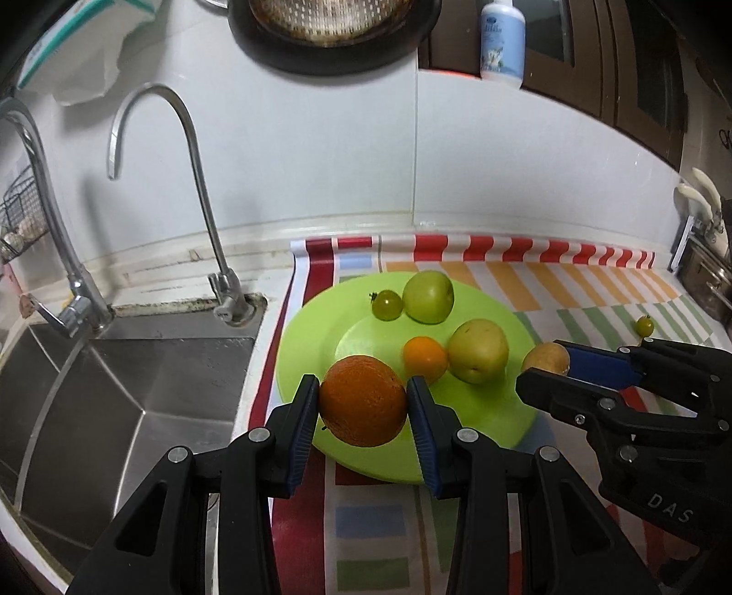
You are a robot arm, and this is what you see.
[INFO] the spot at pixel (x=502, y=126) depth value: 263 mm
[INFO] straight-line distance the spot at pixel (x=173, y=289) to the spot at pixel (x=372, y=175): 319 mm
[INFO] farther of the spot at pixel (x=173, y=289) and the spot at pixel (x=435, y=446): the spot at pixel (x=173, y=289)
